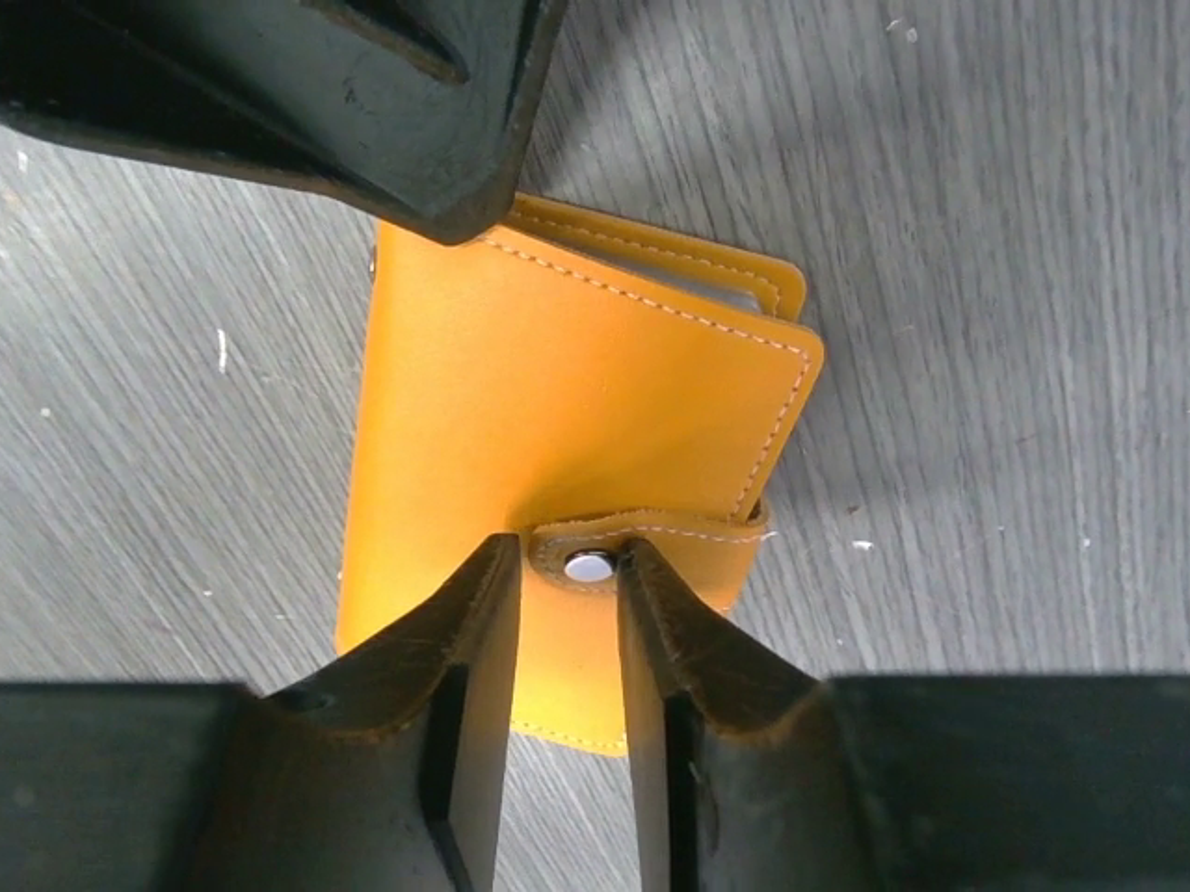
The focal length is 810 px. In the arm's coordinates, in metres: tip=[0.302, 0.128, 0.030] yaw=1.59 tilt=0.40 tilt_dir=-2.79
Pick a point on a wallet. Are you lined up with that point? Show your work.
Wallet: at (592, 361)
Going straight down, the gripper lands at: (563, 553)
Gap right in the picture ≈ 0.005 m
Gap up in the picture ≈ 0.038 m
Picture right, in the arm's axes = (cos(yaw), sin(yaw)) = (cos(1.59), sin(1.59)) = (-0.019, 1.000)
Picture up, in the arm's axes = (-sin(yaw), cos(yaw)) = (-1.000, -0.019)
Move = gap right × picture right + gap up × picture up = 0.005 × (-0.019, 1.000) + 0.038 × (-1.000, -0.019) = (-0.038, 0.004) m
Target = tip + move = (0.302, 0.128) + (-0.038, 0.004) = (0.264, 0.132) m
Distance to move = √((-0.038)² + 0.004²) = 0.038 m
Lined up (within 0.02 m)? 0.038 ≥ 0.02, so no
